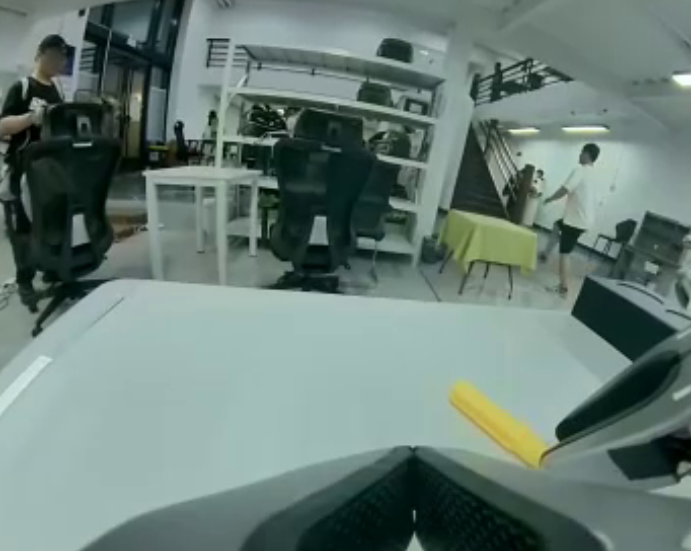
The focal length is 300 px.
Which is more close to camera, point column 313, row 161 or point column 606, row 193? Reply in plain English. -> Point column 313, row 161, by the look of it.
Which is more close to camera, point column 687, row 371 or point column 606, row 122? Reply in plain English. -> Point column 687, row 371, by the look of it.
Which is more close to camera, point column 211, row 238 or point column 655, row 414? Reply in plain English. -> Point column 655, row 414, by the look of it.
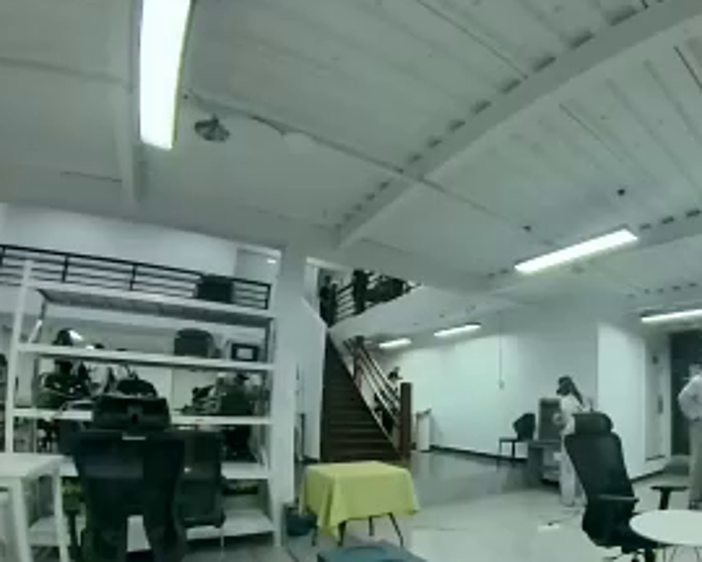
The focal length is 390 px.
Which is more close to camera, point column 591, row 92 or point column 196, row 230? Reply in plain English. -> Point column 591, row 92, by the look of it.
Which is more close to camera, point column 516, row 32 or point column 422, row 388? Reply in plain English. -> Point column 516, row 32, by the look of it.
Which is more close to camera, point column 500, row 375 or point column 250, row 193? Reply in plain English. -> Point column 250, row 193, by the look of it.
